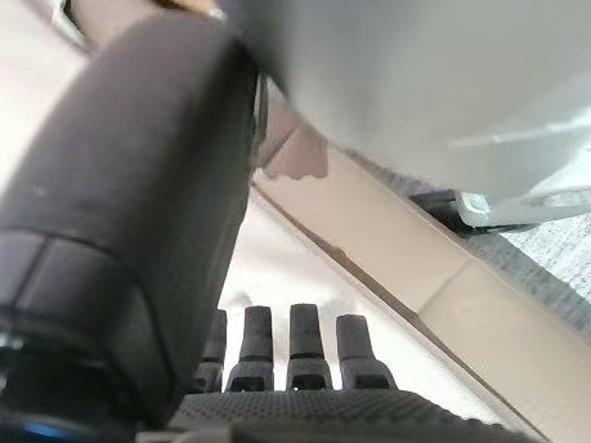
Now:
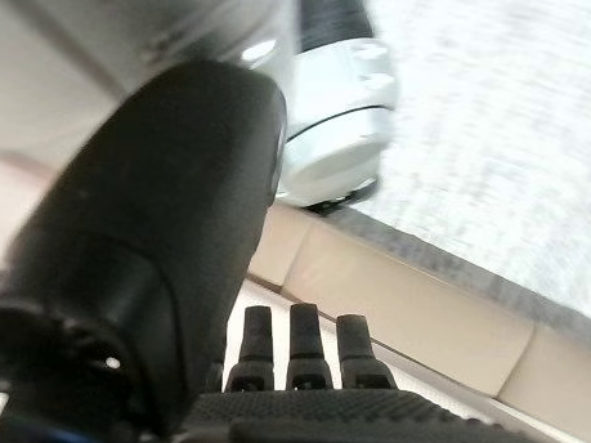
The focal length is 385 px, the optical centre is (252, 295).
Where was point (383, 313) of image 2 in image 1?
[519, 369]
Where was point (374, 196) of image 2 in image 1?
[533, 229]
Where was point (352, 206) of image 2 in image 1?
[503, 233]
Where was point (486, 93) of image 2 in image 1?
out of view
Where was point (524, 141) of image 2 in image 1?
out of view
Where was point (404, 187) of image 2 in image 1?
[574, 228]
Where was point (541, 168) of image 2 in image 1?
out of view
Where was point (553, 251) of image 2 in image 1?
out of view
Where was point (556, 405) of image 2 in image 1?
out of view
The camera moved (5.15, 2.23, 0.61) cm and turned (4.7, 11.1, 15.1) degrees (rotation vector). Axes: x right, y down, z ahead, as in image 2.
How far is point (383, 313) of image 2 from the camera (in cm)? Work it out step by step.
Same point in image 1: (519, 369)
Lens distortion: small
With the camera's turn undone = (519, 369) rotated by (-4.7, -11.1, -15.1) degrees = (436, 336)
Parallax in x = 436 − 383 = 53 px
Pixels from centre = 436 − 252 = 184 px
Depth = (focal length × move right − pixels from centre × move ahead) ÷ parallax = (385 × 5.15 − 184 × 0.61) ÷ 53 = (1982.75 − 112.24) ÷ 53 = 1870.51 ÷ 53 = 35.3 cm
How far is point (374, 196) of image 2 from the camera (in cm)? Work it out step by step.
Same point in image 1: (533, 229)
Lens distortion: small
With the camera's turn undone = (533, 229) rotated by (-4.7, -11.1, -15.1) degrees = (410, 213)
Parallax in x = 410 − 374 = 36 px
Pixels from centre = 410 − 252 = 158 px
Depth = (focal length × move right − pixels from centre × move ahead) ÷ parallax = (385 × 5.15 − 158 × 0.61) ÷ 36 = (1982.75 − 96.38) ÷ 36 = 1886.37 ÷ 36 = 52.4 cm
